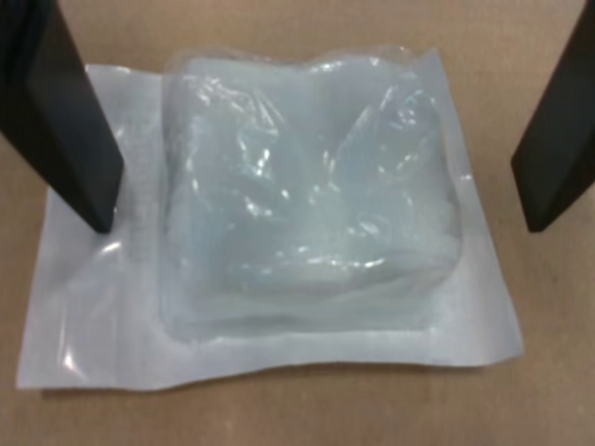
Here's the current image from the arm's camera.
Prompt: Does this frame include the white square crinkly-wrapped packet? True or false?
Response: true

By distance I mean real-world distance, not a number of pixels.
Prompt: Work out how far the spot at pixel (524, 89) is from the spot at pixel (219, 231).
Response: I get 9.8 centimetres.

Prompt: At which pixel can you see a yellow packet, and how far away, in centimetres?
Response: I don't see the yellow packet anywhere in the frame.

